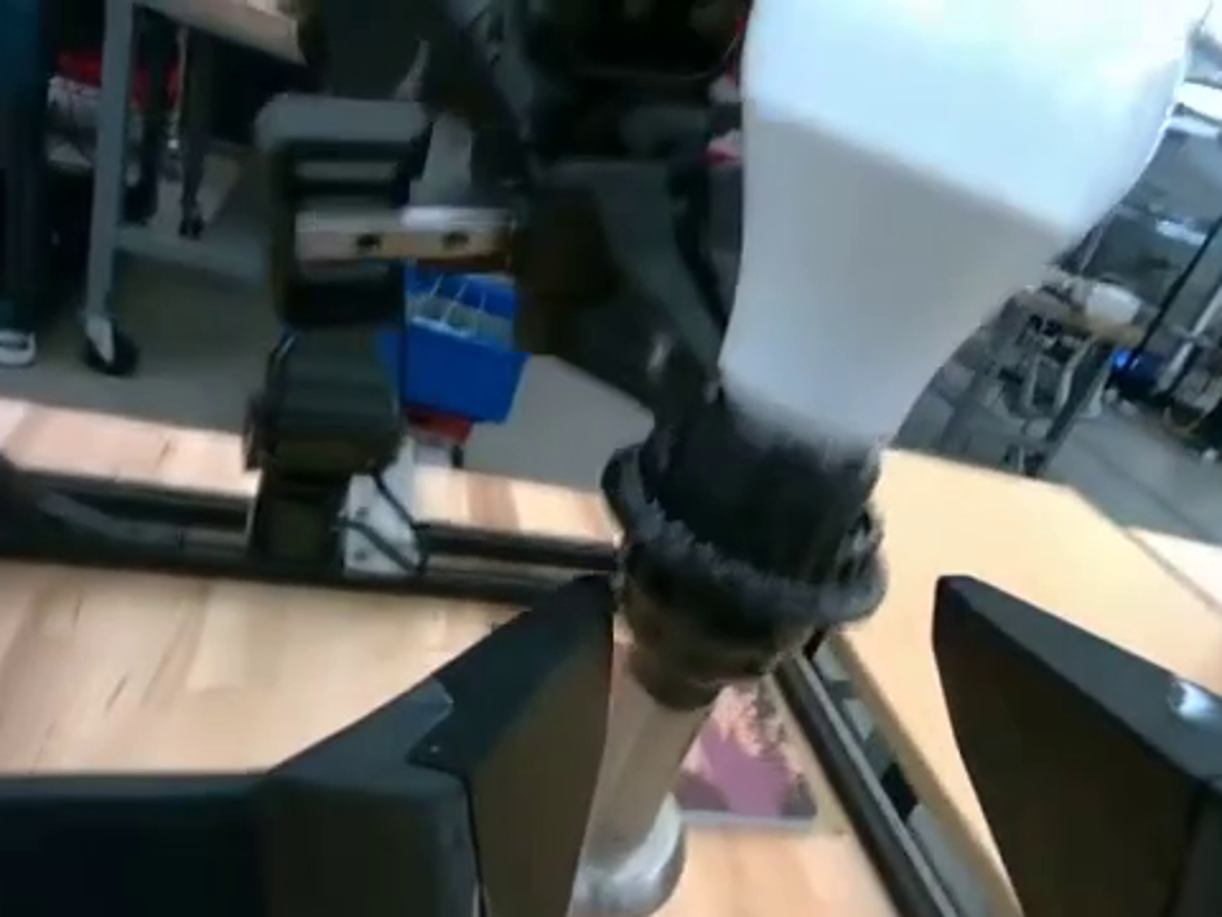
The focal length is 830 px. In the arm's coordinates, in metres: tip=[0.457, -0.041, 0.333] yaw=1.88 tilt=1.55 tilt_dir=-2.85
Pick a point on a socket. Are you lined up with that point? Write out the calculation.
Socket: pixel (739, 548)
Spot straight below the gripper: below the picture
Offset right in the picture ≈ -0.001 m
Offset up in the picture ≈ 0.026 m
Picture right, in the arm's axes = (cos(yaw), sin(yaw)) = (cos(1.88), sin(1.88)) = (-0.304, 0.953)
Picture up, in the arm's axes = (-sin(yaw), cos(yaw)) = (-0.953, -0.304)
Move = offset right · picture right + offset up · picture up = -0.001 · (-0.304, 0.953) + 0.026 · (-0.953, -0.304) = (-0.024, -0.009) m
Goal = tip + move = (0.457, -0.041) + (-0.024, -0.009) = (0.433, -0.050) m
Length of the move = √((-0.024)² + (-0.009)²) = 0.026 m
Lined up (within 0.02 m)? 0.026 ≥ 0.02, so no
